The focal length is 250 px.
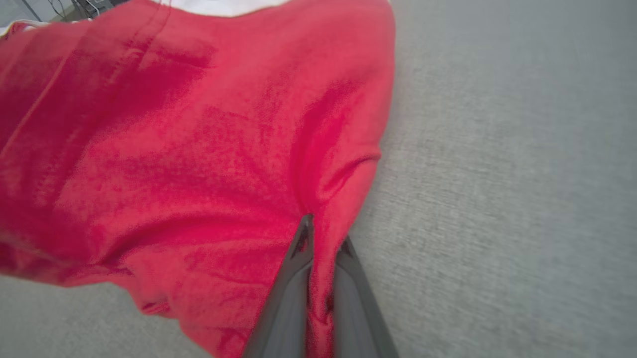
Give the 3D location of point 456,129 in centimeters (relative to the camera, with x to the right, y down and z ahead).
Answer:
(6.4, -3.2, 11.2)

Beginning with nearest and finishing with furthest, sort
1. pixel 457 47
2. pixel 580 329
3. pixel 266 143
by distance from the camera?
1. pixel 580 329
2. pixel 266 143
3. pixel 457 47

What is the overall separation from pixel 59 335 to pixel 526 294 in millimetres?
208

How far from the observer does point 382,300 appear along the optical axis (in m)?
0.09

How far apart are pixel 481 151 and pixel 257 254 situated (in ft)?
0.34

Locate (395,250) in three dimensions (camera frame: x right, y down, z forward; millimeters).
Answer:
(29, 20, 93)

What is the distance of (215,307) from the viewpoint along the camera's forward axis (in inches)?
3.50

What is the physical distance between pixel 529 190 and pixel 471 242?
0.105 feet

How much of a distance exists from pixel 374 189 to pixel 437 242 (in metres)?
0.03

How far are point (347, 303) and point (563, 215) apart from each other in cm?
8.6

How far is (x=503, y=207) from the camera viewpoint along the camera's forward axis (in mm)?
90

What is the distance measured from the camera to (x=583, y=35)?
0.427 feet

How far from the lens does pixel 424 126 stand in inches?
4.58

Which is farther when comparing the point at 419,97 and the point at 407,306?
the point at 419,97

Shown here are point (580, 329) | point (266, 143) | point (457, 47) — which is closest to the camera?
point (580, 329)

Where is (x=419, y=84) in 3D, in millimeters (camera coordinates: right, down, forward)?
(55, -62, 132)

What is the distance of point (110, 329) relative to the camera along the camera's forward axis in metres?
0.11

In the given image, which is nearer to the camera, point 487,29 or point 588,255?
point 588,255

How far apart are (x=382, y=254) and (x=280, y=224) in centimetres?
4.3

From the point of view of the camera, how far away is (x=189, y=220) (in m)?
0.11

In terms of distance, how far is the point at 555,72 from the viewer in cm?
11.8

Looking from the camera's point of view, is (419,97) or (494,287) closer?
(494,287)

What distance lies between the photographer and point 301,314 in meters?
0.06
